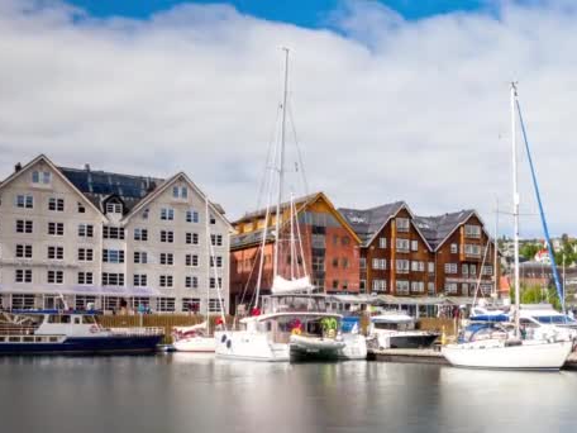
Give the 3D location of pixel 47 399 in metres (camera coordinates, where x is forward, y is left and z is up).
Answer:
(38.91, 10.51, -7.98)

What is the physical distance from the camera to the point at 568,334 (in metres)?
59.2

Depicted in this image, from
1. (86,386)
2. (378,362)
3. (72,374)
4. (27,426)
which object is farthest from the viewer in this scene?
(378,362)

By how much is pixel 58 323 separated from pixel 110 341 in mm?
4399

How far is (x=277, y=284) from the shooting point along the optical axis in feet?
210

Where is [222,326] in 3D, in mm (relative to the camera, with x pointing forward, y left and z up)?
(76594, 5733, -9460)

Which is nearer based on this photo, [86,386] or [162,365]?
[86,386]

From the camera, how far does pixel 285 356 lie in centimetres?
6004

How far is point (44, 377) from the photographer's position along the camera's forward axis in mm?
49923

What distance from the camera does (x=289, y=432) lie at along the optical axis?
29.4 meters

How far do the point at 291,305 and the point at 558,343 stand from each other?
744 inches

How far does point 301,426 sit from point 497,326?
1141 inches

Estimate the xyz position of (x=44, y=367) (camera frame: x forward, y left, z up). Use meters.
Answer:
(57.81, 15.78, -9.80)

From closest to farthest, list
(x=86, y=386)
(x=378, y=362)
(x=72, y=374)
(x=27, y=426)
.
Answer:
1. (x=27, y=426)
2. (x=86, y=386)
3. (x=72, y=374)
4. (x=378, y=362)

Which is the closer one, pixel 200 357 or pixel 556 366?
pixel 556 366

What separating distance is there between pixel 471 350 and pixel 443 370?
9.27 ft

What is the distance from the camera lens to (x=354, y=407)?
36369 millimetres

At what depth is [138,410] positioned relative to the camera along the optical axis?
35.2m

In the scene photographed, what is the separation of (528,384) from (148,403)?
19687 mm

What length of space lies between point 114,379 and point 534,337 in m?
29.4

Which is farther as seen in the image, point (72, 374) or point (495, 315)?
point (495, 315)

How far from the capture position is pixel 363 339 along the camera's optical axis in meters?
64.8

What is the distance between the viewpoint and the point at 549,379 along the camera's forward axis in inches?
1873
